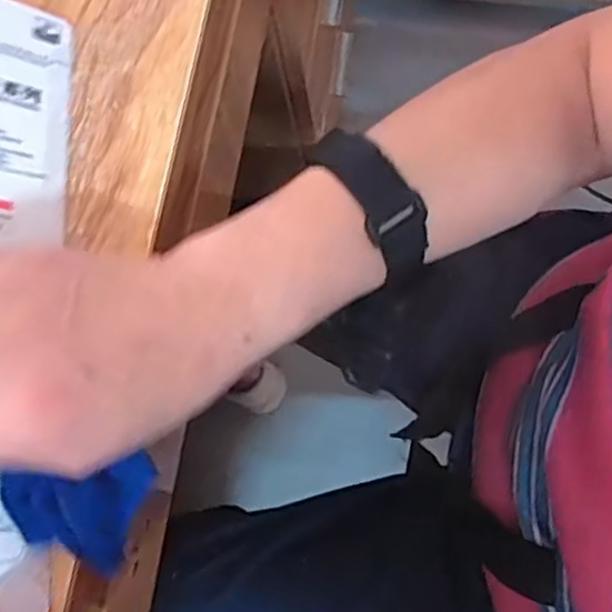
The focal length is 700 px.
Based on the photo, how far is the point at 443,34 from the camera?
118.6 cm

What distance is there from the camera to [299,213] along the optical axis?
274 millimetres

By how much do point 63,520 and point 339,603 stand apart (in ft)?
0.91

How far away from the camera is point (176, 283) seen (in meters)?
0.26

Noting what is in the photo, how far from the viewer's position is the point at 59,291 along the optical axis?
240mm

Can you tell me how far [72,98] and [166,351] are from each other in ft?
0.52

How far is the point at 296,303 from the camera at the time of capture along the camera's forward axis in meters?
0.27

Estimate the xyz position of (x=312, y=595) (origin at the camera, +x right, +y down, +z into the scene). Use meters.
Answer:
(0.008, 0.191, 0.504)

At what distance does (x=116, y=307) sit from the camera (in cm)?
24.4

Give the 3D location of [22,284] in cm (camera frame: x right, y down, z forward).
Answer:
(-9.1, -0.9, 24.1)

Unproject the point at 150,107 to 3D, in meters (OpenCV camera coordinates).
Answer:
(-0.072, -0.095, 0.329)

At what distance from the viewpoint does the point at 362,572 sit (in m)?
0.50

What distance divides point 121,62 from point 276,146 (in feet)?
1.71

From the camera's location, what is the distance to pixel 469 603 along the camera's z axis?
0.48m

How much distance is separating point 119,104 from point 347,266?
0.14 meters

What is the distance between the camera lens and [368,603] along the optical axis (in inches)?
19.48
